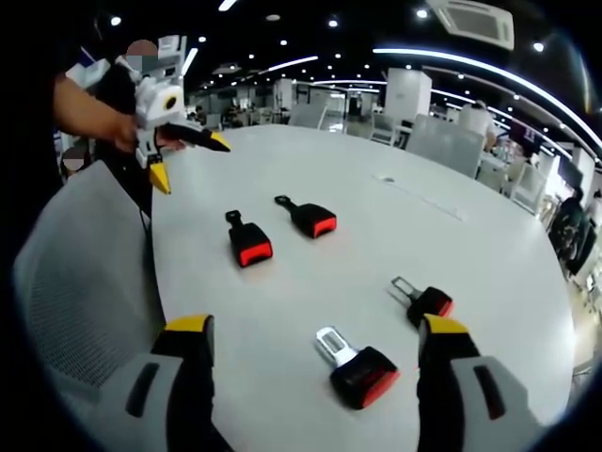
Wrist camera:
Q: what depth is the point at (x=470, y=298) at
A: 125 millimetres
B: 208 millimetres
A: B
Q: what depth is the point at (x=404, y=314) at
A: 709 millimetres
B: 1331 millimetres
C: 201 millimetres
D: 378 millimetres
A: C
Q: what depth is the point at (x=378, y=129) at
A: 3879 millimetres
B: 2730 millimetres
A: B
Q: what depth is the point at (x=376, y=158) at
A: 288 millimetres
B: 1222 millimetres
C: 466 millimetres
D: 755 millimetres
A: D
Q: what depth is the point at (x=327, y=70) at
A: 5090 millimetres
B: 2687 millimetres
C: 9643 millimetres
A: A
